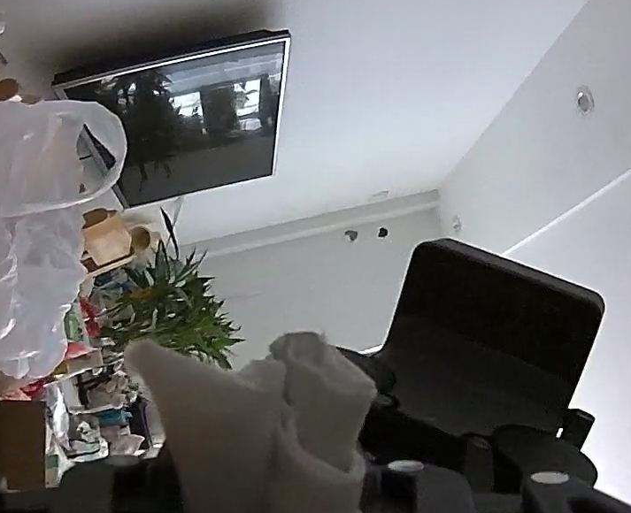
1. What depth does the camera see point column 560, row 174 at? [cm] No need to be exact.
216 centimeters
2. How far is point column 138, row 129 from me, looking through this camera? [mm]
1715 millimeters
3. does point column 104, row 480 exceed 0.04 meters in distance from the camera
yes
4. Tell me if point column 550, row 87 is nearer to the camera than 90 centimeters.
no
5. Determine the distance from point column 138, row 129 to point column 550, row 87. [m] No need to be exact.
1.33 meters
